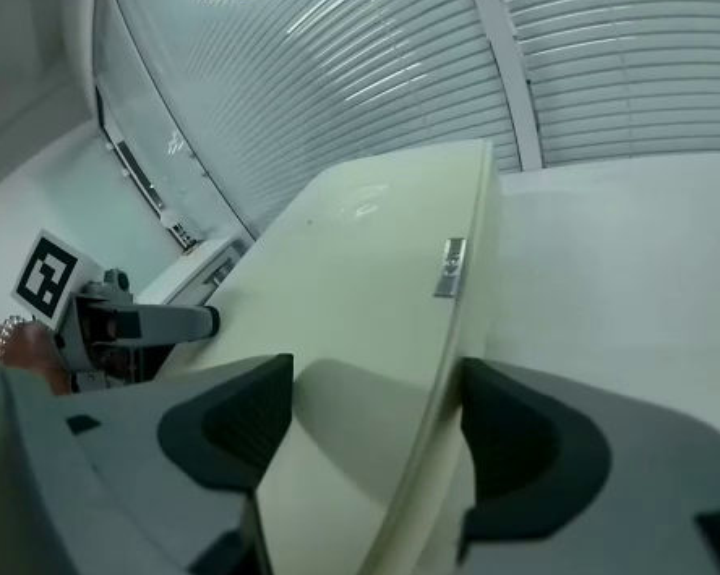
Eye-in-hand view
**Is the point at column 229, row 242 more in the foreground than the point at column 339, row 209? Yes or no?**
No.

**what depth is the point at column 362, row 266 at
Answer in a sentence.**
Its depth is about 11.9 cm.

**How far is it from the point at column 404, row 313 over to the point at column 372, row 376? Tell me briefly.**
About 2.8 cm, straight-line.

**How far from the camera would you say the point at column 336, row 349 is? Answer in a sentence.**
It's roughly 10.6 cm from the lens.

